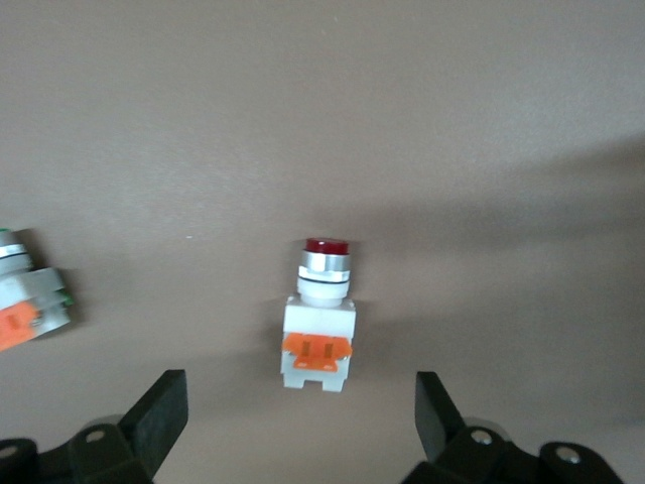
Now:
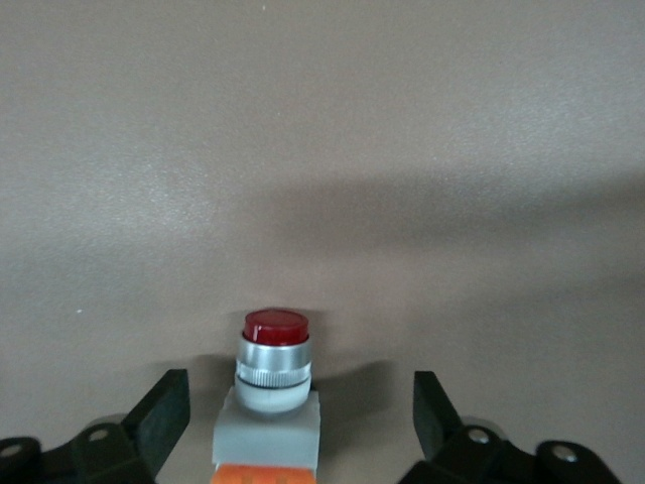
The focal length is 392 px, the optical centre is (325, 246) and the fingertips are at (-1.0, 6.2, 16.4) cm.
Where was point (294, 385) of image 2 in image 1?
[338, 282]
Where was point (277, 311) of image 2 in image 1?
[325, 239]
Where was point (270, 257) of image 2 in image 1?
[321, 207]
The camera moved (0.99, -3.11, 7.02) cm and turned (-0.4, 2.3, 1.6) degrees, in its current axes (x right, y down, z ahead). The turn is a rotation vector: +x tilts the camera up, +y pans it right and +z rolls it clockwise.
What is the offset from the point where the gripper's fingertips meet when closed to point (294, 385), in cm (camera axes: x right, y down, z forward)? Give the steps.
Same point in image 1: (338, 282)
Lens distortion: small
Without the rotation = (338, 282) rotated by (0.4, -2.3, -1.6) degrees = (323, 279)
Shift in y = 279 − 385 = -106 px
Pixels from centre = 279 − 246 = 33 px
Depth = (focal length × move down − pixels from centre × move ahead) ÷ shift = (392 × (-3.11) − 33 × 7.02) ÷ (-106) = (-1219.12 − 231.66) ÷ (-106) = -1450.78 ÷ (-106) = 13.7 cm
Right of the camera = (x − centre x) × depth ÷ focal length = (294 − 325) × 13.7 ÷ 392 = -1.1 cm
Down from the camera = (y − centre y) × depth ÷ focal length = (385 − 246) × 13.7 ÷ 392 = 4.9 cm
From the fingertips = (right, down, depth) − fingertips = (-1.1, 4.9, 13.7) − (-1.0, 6.2, 16.4) = (-0.1, -1.3, -2.7) cm
Would the fingertips close on that exact spot? maybe
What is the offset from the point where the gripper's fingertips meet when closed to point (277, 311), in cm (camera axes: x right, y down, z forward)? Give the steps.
Same point in image 1: (325, 239)
Lens distortion: small
Without the rotation = (325, 239) rotated by (0.4, -2.3, -1.6) degrees = (309, 236)
Shift in y = 236 − 311 = -75 px
Pixels from centre = 236 − 246 = -10 px
Depth = (focal length × move down − pixels from centre × move ahead) ÷ shift = (392 × (-3.11) − (-10) × 7.02) ÷ (-75) = (-1219.12 − (-70.2)) ÷ (-75) = -1148.92 ÷ (-75) = 15.3 cm
Right of the camera = (x − centre x) × depth ÷ focal length = (277 − 325) × 15.3 ÷ 392 = -1.9 cm
Down from the camera = (y − centre y) × depth ÷ focal length = (311 − 246) × 15.3 ÷ 392 = 2.5 cm
From the fingertips = (right, down, depth) − fingertips = (-1.9, 2.5, 15.3) − (-1.0, 6.2, 16.4) = (-0.9, -3.7, -1.1) cm
Would the fingertips close on that exact spot? no
